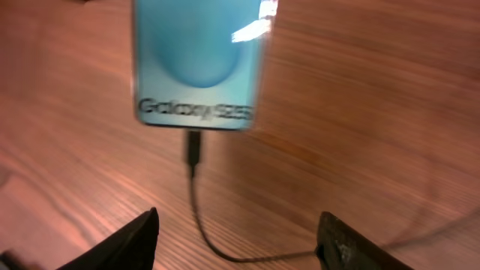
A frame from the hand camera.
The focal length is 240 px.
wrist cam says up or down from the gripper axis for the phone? up
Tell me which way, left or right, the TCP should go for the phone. left
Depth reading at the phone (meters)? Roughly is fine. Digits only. 0.13
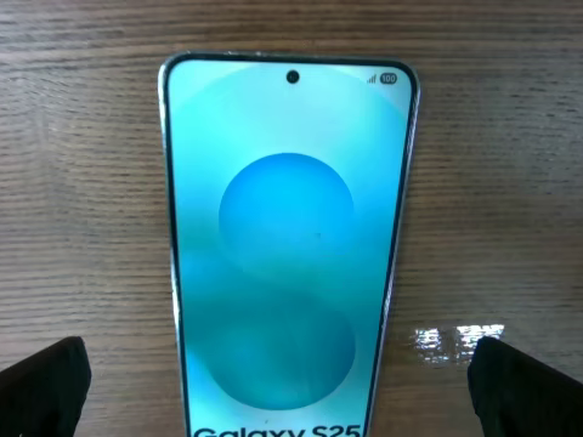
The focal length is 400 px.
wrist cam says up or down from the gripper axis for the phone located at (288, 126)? up
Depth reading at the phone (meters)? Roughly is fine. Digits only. 0.12
